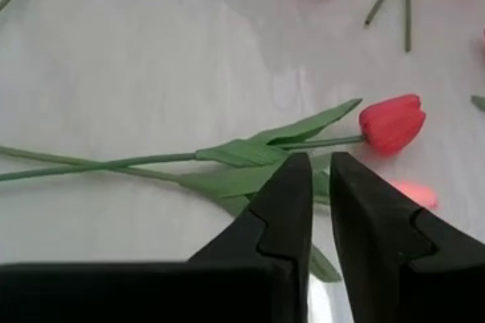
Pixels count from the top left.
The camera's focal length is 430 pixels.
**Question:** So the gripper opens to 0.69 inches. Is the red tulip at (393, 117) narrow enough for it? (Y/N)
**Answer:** N.

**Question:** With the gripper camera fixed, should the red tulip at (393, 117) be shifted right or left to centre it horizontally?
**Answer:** Left.

